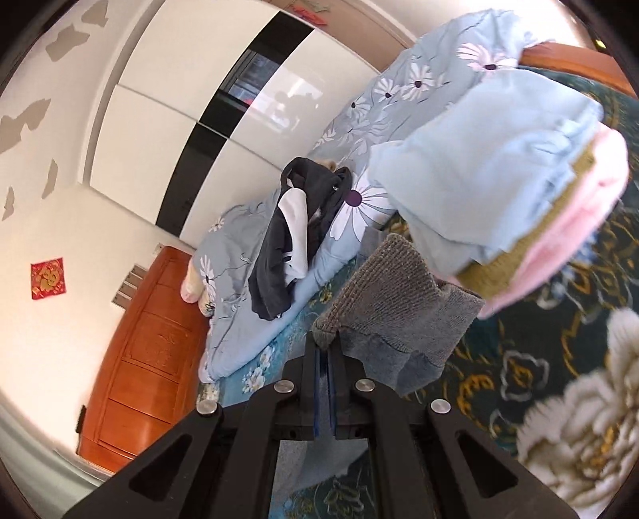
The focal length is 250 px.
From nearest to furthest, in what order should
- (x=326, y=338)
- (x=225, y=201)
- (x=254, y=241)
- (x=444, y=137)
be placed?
(x=326, y=338) → (x=444, y=137) → (x=254, y=241) → (x=225, y=201)

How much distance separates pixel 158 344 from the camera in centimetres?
123.2

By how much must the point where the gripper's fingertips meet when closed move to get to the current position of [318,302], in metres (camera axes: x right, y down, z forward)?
(0.000, 0.030, 0.429)

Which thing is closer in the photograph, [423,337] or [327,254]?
[423,337]

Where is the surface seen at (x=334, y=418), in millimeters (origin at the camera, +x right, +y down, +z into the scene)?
(6, 47, 69)

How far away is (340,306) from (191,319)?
1.672 meters

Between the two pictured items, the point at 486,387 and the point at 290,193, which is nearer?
the point at 486,387

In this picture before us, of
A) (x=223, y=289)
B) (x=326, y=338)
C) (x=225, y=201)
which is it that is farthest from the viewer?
(x=225, y=201)

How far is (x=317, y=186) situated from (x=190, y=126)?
62.98 inches

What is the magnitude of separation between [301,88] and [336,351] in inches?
69.95

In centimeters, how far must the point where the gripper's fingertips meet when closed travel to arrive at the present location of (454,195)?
15.8

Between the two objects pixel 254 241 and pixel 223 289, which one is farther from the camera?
pixel 254 241

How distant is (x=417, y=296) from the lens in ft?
0.365

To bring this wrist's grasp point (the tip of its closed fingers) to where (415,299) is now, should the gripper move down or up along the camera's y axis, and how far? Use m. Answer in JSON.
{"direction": "up", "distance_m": 0.024}

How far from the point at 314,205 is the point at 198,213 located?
1.777 meters

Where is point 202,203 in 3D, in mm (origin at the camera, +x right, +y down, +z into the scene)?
(-970, -594, 1844)

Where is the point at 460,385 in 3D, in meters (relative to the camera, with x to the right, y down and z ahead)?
(0.151, 0.119, 0.208)

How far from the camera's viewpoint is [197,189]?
175.9cm

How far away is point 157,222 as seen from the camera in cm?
192.2

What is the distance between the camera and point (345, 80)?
1.269 metres

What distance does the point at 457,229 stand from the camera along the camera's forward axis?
16.8 cm

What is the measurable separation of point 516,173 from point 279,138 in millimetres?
1743

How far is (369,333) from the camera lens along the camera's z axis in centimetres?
11.7

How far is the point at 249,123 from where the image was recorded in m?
1.457

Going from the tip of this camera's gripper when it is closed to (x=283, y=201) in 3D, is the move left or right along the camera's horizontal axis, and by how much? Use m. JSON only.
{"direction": "left", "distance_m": 0.072}

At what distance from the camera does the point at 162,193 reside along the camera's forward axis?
1.737 meters
